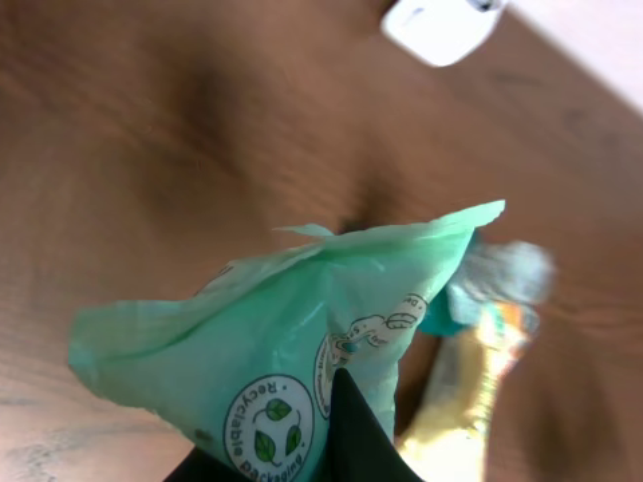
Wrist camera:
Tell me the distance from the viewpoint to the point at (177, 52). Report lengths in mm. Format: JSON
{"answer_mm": 332}
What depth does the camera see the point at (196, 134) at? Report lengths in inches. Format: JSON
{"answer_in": 13.1}
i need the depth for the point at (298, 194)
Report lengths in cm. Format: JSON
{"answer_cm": 37.4}
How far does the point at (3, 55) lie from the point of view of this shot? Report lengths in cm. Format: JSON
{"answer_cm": 26.9}
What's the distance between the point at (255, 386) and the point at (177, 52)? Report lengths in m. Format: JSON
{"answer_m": 0.332}
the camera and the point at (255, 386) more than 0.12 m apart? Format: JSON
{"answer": false}
